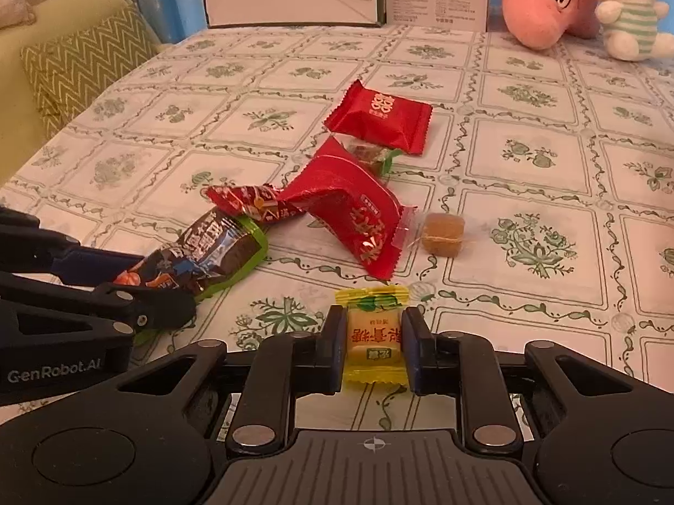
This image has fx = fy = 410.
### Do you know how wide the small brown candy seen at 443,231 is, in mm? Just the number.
19

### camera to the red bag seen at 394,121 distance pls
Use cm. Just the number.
27.1

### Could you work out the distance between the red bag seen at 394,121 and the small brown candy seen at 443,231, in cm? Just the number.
10.0

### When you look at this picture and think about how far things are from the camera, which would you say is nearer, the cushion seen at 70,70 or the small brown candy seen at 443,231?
small brown candy

